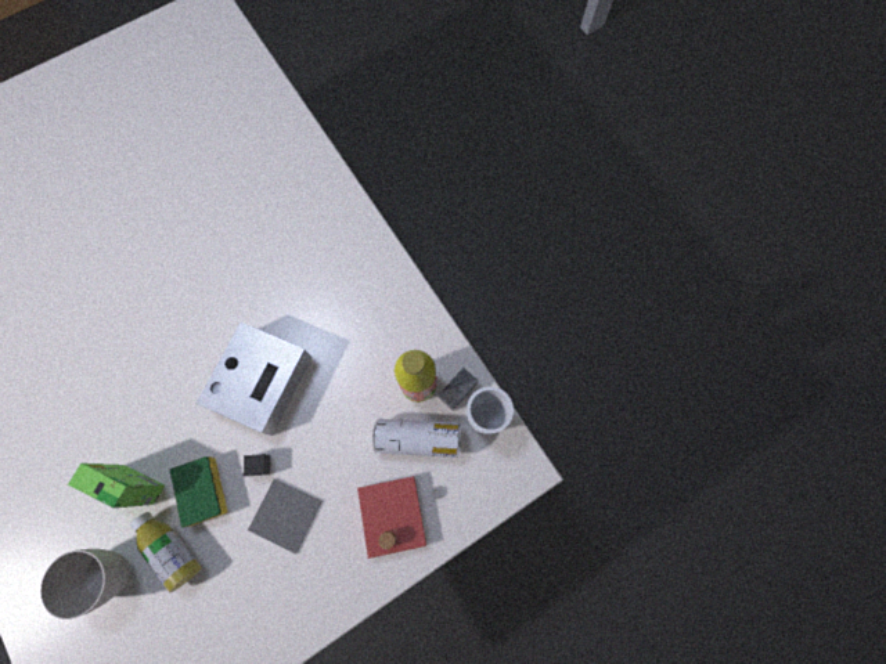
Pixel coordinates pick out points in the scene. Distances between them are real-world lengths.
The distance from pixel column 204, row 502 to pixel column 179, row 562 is 8.4 cm.
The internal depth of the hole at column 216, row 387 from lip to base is 0.9 cm.
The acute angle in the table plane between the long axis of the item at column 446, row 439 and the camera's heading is 87°.
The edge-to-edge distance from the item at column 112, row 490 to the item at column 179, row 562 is 1.0 cm.
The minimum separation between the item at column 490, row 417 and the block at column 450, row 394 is 1.6 cm.
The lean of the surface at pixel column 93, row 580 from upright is 89°.
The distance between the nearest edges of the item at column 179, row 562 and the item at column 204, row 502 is 1.6 cm.
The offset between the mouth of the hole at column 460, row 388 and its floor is 0.5 cm.
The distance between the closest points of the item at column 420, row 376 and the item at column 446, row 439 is 3.3 cm.
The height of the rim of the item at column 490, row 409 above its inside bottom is 8.9 cm.
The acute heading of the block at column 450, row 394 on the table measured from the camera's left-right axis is 48°.
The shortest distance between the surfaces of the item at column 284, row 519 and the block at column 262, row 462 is 0.9 cm.
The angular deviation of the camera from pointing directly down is 16°.
